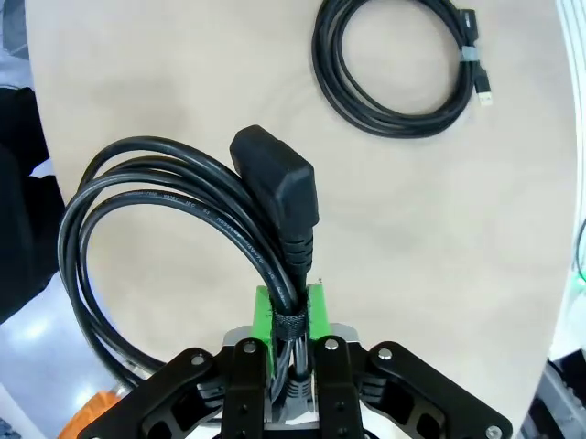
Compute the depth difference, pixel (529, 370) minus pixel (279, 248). about 26.3 cm
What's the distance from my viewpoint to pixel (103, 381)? about 167.8 cm
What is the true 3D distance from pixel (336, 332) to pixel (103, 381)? about 218.5 cm
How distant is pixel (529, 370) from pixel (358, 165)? about 42.8 cm
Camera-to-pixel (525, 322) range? about 35.7 cm
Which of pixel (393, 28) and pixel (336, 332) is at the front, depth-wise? pixel (336, 332)
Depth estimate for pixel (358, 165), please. about 30.0 cm
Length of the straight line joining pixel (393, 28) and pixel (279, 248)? about 24.4 cm
